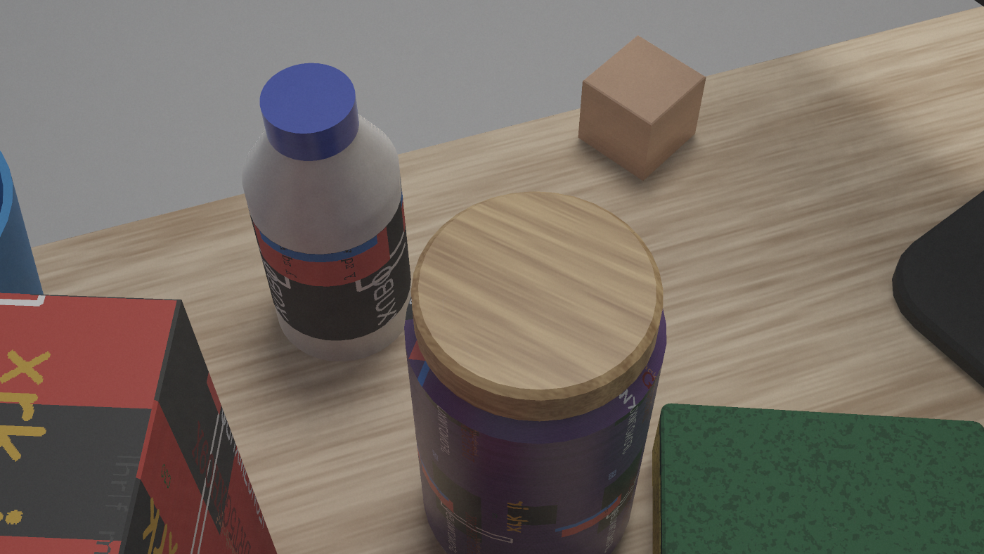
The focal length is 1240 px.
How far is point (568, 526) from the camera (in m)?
0.374
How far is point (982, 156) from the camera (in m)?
0.526
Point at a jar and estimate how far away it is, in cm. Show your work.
Location: (533, 374)
Edges: (408, 372), (660, 372)
Apparent size = 660 - 408 = 252 px
Physical size: about 6.8 cm
Depth = focal length * physical size / apparent size = 1240 * 6.8 / 252 = 33.5 cm
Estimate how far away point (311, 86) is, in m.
0.391
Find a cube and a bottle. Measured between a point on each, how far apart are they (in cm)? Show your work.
Cube: pixel (640, 107), depth: about 49.4 cm
Bottle: pixel (328, 216), depth: about 40.1 cm
Offset in the image plane: about 12.2 cm
Depth offset = 49.4 - 40.1 = 9.3 cm
Total distance = sqrt(offset in the image plane^2 + depth offset^2) = sqrt(12.2^2 + 9.3^2) = 15.3 cm
